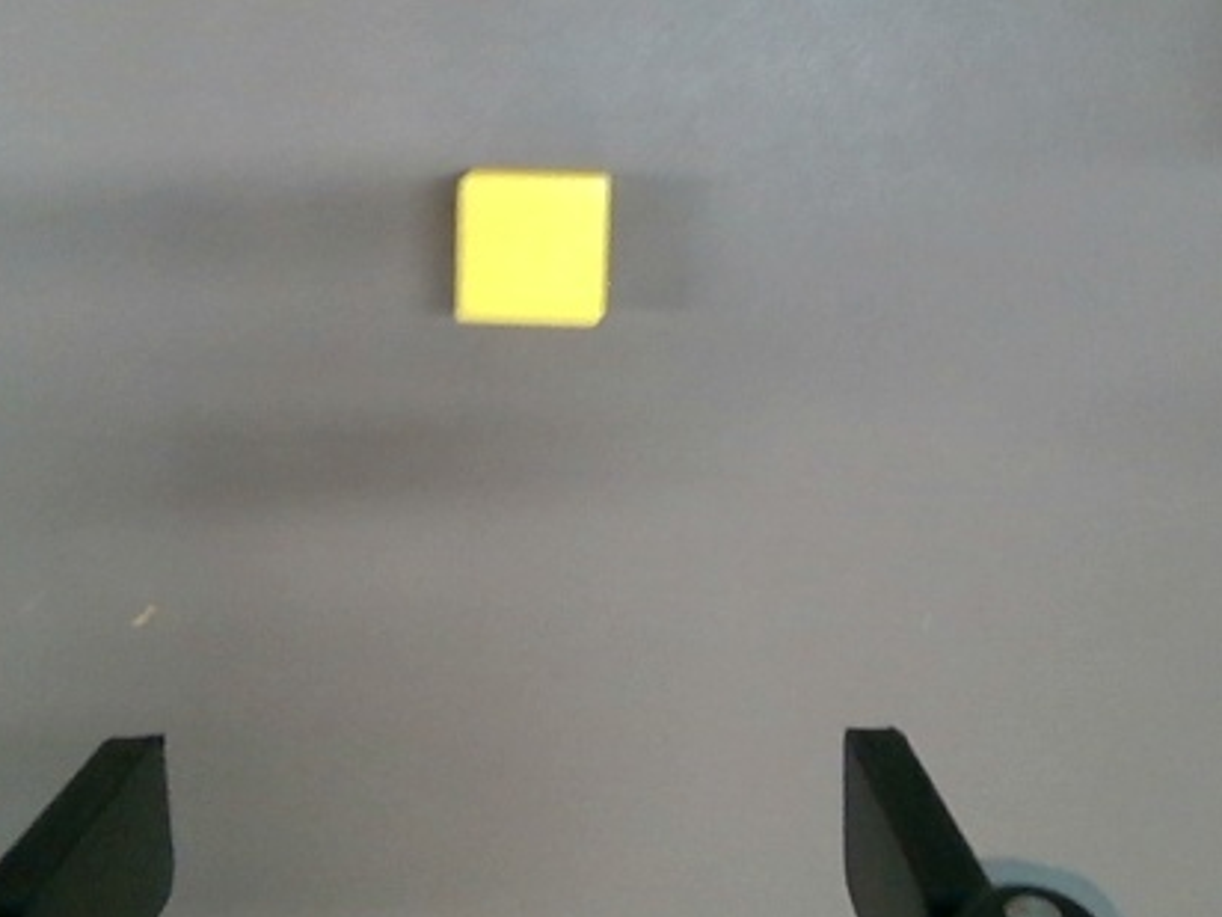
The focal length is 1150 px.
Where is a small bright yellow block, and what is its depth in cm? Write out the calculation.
Position in the image: (532, 227)
Edges: (530, 325), (534, 171)
Size in pixels = √((534 - 530)² + (325 - 171)²) = 154 px
Actual size ≈ 5.1 cm
Distance = focal length × actual size / size in pixels = 1150 × 5.1 / 154 = 38.1 cm
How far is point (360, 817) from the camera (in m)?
0.468
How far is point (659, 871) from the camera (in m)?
0.474
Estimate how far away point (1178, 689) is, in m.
0.463
